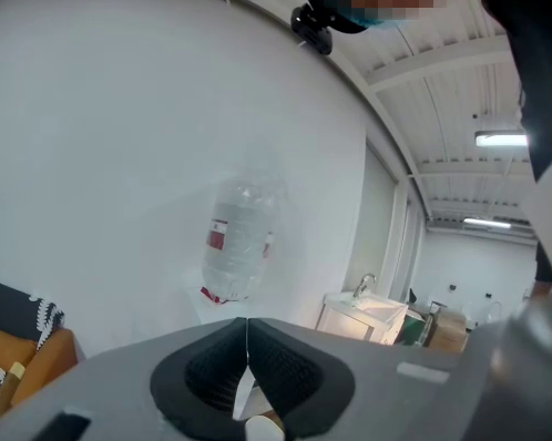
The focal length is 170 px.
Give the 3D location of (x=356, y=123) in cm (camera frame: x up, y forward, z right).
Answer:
(95.2, 151.3, 80.6)

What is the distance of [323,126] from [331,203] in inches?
22.20

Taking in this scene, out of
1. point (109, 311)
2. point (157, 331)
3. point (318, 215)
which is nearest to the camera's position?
point (109, 311)

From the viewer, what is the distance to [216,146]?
716mm

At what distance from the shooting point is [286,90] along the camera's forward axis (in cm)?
96.5

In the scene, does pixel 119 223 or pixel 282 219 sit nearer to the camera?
pixel 119 223

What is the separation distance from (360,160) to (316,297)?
130.4 centimetres

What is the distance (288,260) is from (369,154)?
1.892 meters

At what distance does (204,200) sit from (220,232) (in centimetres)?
24.0

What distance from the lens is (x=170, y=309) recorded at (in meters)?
0.594

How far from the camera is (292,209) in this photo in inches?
38.67

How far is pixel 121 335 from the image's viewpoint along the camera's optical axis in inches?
17.62

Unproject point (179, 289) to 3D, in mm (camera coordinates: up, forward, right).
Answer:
(-306, 622, -425)

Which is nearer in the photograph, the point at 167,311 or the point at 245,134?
the point at 167,311

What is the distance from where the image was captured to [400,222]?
2.639 m

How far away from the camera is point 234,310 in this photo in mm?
538

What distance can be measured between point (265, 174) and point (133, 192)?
533 mm

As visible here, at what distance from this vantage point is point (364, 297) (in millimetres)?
1598

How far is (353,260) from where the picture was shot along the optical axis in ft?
5.832

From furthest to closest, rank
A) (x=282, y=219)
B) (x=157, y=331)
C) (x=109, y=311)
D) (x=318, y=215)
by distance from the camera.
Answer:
1. (x=318, y=215)
2. (x=282, y=219)
3. (x=157, y=331)
4. (x=109, y=311)

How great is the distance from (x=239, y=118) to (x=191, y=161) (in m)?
0.349

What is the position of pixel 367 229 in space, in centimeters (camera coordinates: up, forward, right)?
(-9.9, 198.4, 112.3)

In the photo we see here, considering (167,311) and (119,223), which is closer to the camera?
(119,223)
